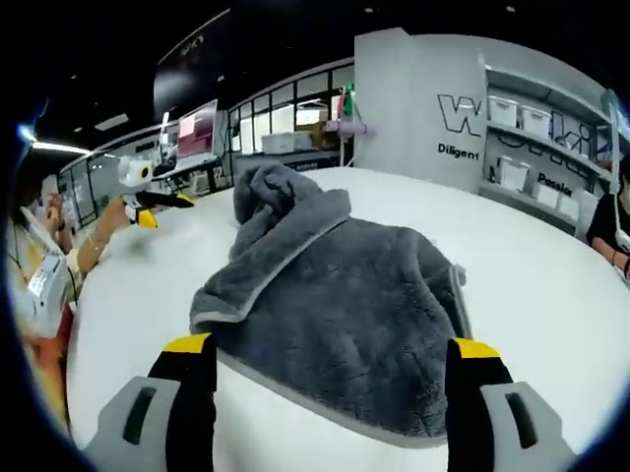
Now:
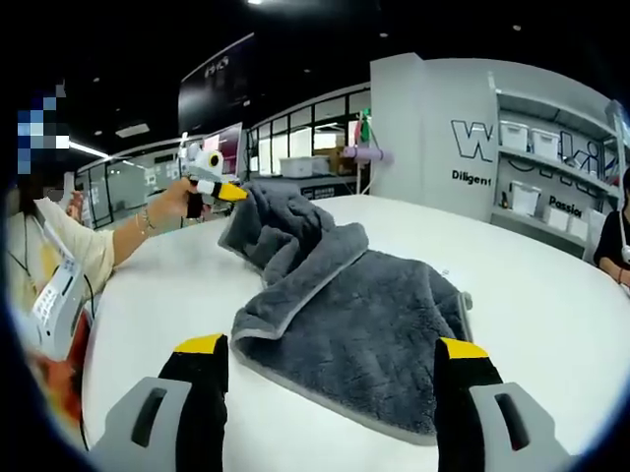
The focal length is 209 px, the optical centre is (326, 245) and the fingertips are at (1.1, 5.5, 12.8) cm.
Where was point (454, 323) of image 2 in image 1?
[446, 300]
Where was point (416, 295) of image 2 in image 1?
[402, 268]
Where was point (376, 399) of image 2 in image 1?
[354, 394]
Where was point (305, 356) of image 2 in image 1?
[272, 341]
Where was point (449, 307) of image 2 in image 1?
[439, 281]
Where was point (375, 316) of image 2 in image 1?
[354, 292]
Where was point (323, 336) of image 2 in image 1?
[293, 317]
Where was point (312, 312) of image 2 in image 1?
[281, 288]
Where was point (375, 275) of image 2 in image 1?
[354, 245]
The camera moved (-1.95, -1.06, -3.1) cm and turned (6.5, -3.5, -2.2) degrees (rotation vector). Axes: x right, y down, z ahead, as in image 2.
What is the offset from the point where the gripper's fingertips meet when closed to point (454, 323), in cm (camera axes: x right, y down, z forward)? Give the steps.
In image 1: (446, 300)
Lens distortion: too large to triangulate
Estimated depth ≈ 19.7 cm
Right of the camera ≈ 14.8 cm
Down from the camera ≈ 9.0 cm
Offset = (right, down, depth) - fingertips = (14.8, 9.0, 19.7) - (1.1, 5.5, 12.8) = (13.7, 3.5, 6.9) cm
Is that point where the fingertips would close? no
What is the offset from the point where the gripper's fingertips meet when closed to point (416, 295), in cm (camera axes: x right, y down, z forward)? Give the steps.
In image 1: (402, 268)
Lens distortion: small
With the camera's turn undone = (402, 268) rotated by (-6.5, 3.5, 2.2) degrees = (417, 297)
Disparity in y = 297 - 295 = 2 px, too small to triangulate
Estimated depth ≈ 23.3 cm
Right of the camera ≈ 11.0 cm
Down from the camera ≈ 6.1 cm
Offset = (right, down, depth) - fingertips = (11.0, 6.1, 23.3) - (1.1, 5.5, 12.8) = (9.9, 0.6, 10.5) cm
Is that point where the fingertips would close? no
